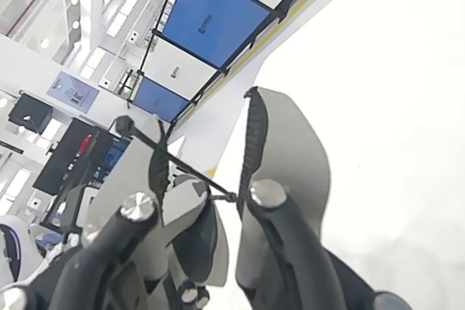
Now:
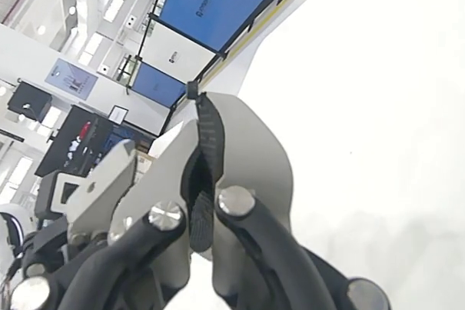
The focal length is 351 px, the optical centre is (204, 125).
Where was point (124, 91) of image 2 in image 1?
[125, 105]
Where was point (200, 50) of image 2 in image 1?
[201, 66]
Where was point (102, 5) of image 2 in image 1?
[106, 20]
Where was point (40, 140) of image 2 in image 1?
[39, 152]
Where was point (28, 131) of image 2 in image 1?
[28, 143]
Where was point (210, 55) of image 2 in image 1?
[211, 71]
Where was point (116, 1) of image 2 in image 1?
[119, 16]
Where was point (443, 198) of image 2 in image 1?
[450, 211]
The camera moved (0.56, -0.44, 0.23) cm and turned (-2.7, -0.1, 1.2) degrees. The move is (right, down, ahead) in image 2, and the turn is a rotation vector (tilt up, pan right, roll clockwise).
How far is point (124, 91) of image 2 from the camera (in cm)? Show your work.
In image 1: (125, 105)
Lens distortion: small
With the camera's turn undone = (125, 105) rotated by (2.7, 0.1, -1.2) degrees = (125, 90)
Shift in x = 125 - 124 = 1 px, too small to triangulate
Depth by eye ~ 533.0 cm
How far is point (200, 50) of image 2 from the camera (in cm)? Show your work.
In image 1: (201, 66)
Lens distortion: small
With the camera's turn undone = (201, 66) rotated by (2.7, 0.1, -1.2) degrees = (200, 49)
Shift in y = 49 - 50 = -1 px, too small to triangulate
Depth by eye ~ 431.4 cm
